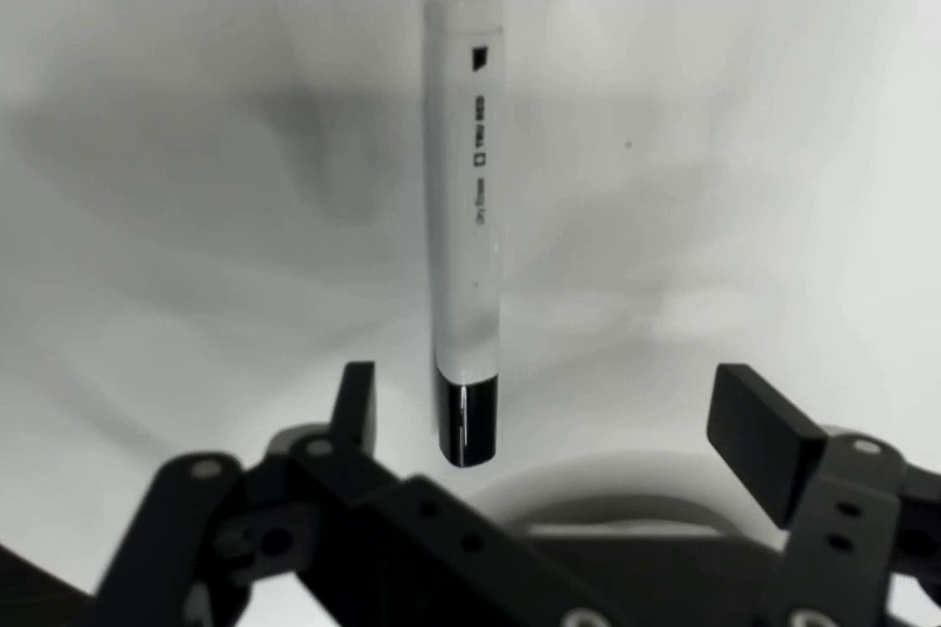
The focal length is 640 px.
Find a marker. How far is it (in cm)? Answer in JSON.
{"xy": [464, 37], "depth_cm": 15.8}
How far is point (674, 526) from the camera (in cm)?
25.9
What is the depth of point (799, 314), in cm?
21.4
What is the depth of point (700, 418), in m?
0.23
